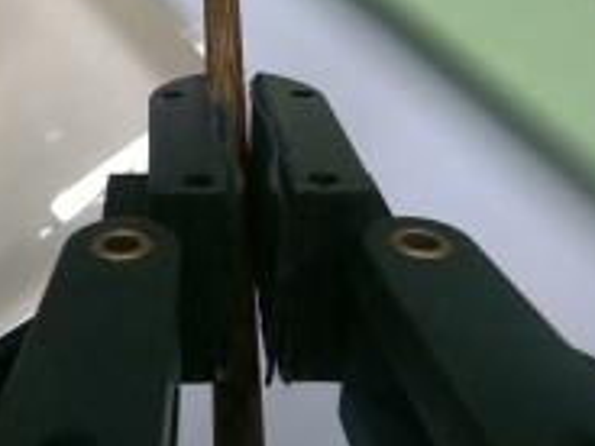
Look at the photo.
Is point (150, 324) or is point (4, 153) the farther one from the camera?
Point (4, 153).
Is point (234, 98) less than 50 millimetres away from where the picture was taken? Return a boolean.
False
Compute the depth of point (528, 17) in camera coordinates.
Approx. 196 millimetres.
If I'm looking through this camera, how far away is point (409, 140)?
Approx. 176 millimetres.
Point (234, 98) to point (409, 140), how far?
Approx. 80 millimetres.
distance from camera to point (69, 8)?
Approx. 175 millimetres.
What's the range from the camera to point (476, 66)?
Approx. 181 millimetres.
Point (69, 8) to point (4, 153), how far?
Approx. 46 millimetres.
